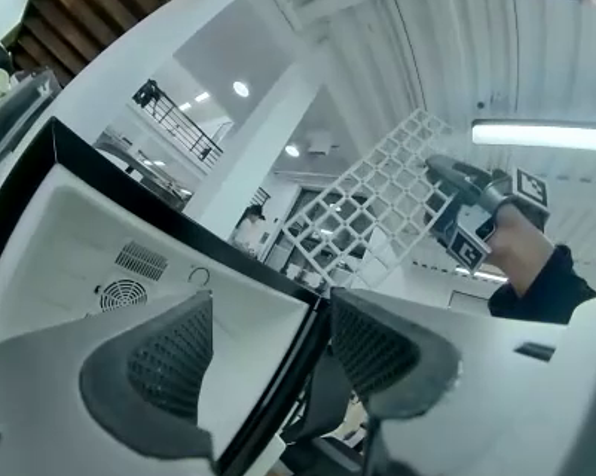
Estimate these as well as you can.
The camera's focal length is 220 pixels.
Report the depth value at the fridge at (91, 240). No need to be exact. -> The camera is 27 cm from the fridge at (91, 240).
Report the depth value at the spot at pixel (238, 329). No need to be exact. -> The camera is 43 cm from the spot at pixel (238, 329).
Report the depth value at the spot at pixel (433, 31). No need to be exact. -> The camera is 101 cm from the spot at pixel (433, 31).
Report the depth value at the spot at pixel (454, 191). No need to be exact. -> The camera is 31 cm from the spot at pixel (454, 191).
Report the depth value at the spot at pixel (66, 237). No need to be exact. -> The camera is 24 cm from the spot at pixel (66, 237).
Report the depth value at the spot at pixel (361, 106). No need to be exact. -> The camera is 194 cm from the spot at pixel (361, 106).
